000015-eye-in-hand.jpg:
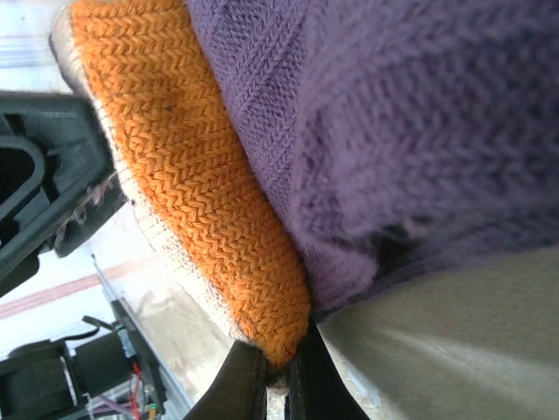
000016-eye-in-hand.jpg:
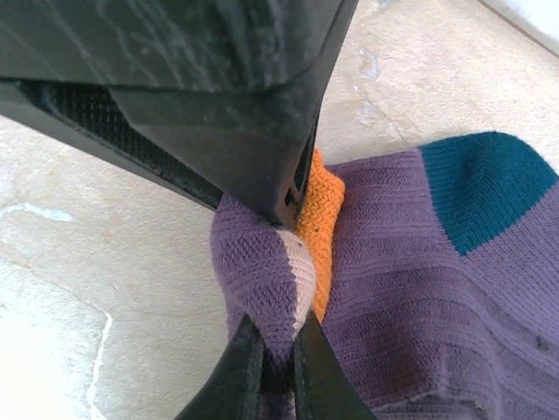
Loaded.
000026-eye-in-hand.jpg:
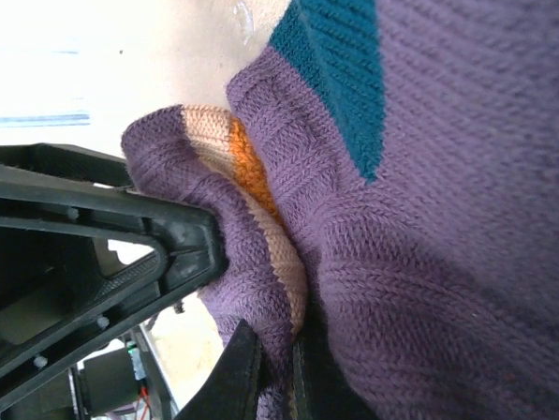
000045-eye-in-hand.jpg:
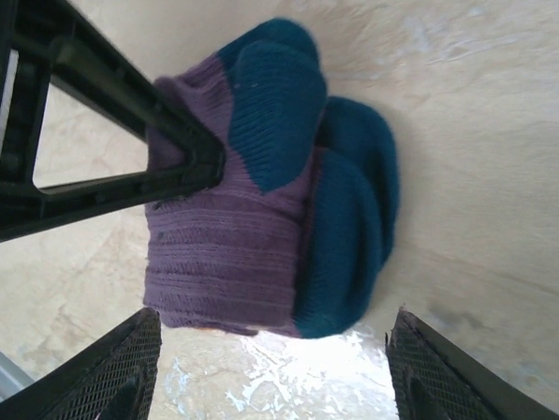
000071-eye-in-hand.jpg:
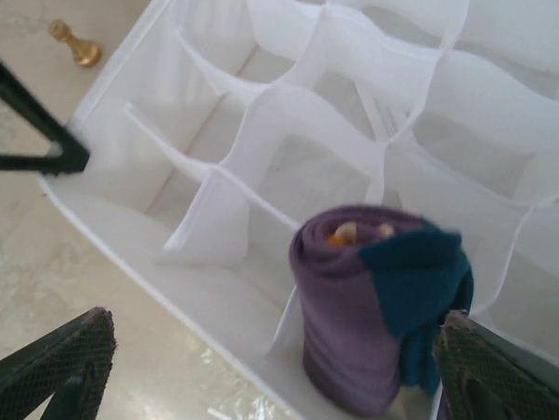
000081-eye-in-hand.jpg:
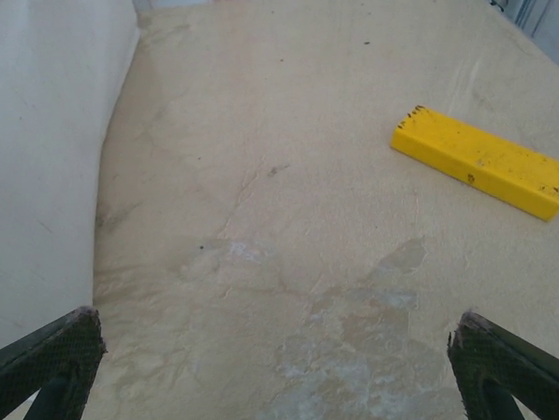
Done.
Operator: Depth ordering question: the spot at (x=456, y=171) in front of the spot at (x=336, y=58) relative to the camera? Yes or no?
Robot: yes
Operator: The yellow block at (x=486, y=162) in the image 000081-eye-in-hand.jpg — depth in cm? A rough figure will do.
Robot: 19
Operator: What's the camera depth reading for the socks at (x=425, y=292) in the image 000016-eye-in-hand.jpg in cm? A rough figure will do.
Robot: 11
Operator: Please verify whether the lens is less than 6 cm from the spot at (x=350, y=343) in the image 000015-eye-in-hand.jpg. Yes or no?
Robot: no
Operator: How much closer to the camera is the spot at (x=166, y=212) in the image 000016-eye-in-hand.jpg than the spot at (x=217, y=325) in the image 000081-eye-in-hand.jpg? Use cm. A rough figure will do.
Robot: 4
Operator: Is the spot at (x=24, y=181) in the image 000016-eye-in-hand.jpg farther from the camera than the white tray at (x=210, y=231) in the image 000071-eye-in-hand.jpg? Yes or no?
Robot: no
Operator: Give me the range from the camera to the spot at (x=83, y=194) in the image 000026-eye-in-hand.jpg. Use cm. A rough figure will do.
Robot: 8
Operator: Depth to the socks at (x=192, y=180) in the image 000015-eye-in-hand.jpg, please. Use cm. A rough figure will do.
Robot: 8
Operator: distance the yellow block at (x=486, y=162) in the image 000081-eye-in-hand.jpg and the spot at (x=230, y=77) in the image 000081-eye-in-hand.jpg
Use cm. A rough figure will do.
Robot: 19
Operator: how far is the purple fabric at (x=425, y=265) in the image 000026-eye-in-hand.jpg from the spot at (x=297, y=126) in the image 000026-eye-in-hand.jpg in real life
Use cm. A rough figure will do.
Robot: 4
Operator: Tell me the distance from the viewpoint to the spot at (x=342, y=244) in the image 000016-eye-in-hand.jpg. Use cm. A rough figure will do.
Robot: 12
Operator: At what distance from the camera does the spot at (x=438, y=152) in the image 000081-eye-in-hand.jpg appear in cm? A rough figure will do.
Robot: 20
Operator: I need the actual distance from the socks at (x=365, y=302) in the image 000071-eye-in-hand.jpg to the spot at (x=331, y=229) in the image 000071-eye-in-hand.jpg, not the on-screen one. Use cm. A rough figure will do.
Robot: 4
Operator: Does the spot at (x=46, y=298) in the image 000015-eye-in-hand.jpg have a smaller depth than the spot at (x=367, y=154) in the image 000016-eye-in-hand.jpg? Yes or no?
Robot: no
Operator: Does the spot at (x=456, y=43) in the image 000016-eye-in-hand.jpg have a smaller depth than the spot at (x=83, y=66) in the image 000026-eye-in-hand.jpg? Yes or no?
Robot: yes
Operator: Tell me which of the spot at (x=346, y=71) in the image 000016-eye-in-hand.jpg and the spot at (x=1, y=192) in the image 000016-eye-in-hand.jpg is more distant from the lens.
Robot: spot at (x=346, y=71) in the image 000016-eye-in-hand.jpg
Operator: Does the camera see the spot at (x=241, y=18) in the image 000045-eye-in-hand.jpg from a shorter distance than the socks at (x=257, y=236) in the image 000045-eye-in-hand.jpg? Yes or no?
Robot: no
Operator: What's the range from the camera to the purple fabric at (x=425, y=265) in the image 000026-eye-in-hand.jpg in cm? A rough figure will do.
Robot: 6
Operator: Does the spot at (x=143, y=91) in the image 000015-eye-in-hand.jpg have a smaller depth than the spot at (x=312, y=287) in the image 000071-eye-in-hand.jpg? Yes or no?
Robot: yes
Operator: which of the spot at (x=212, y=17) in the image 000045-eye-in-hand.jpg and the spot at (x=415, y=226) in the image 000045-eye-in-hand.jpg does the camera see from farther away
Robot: spot at (x=212, y=17) in the image 000045-eye-in-hand.jpg
